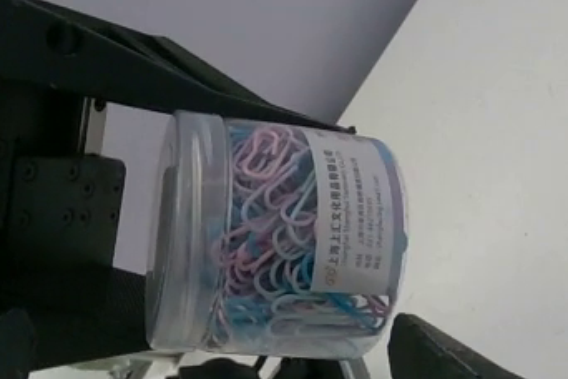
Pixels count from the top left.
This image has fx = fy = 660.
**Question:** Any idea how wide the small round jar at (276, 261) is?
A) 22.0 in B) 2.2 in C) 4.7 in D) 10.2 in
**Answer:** B

